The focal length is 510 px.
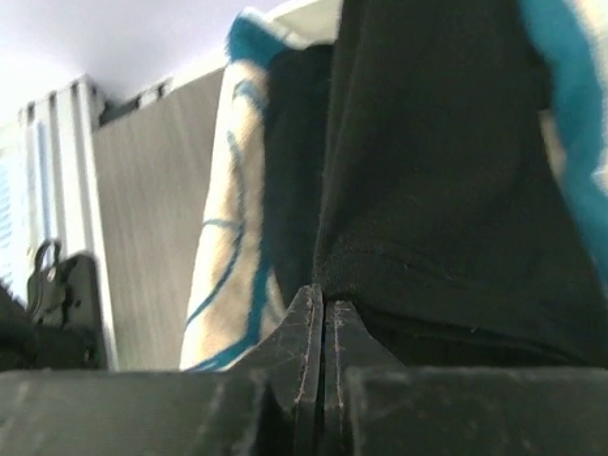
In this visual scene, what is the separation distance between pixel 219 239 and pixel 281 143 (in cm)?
7.7

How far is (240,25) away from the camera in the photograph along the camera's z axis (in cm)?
37.3

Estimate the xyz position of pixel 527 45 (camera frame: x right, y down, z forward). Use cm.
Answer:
(15.1, -12.4, 33.3)

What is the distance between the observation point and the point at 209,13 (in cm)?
55.8

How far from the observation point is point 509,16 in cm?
32.8

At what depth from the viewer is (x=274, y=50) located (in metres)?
0.382

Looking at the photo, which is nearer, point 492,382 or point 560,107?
point 492,382

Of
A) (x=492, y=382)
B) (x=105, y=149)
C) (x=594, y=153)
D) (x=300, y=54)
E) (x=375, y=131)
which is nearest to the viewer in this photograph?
(x=492, y=382)

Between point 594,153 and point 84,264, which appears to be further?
point 84,264

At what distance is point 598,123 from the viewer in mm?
282

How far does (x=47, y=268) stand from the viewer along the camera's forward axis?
0.477 metres

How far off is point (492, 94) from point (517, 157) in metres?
0.034

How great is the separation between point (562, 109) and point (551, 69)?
31mm

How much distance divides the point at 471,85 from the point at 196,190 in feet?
0.902

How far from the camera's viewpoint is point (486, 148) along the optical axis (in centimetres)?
23.7

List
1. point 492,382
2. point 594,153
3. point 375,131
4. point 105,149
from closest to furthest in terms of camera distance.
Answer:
point 492,382, point 375,131, point 594,153, point 105,149

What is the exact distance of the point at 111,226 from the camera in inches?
18.62

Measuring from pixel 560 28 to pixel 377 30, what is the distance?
163 millimetres

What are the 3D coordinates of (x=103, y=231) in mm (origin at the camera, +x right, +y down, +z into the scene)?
(-182, 3, 475)

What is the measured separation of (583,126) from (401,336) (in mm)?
208

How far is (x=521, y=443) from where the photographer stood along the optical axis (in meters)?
0.030

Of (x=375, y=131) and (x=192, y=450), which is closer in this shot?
(x=192, y=450)

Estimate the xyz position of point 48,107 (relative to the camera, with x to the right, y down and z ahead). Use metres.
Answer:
(-0.269, -0.127, 0.548)
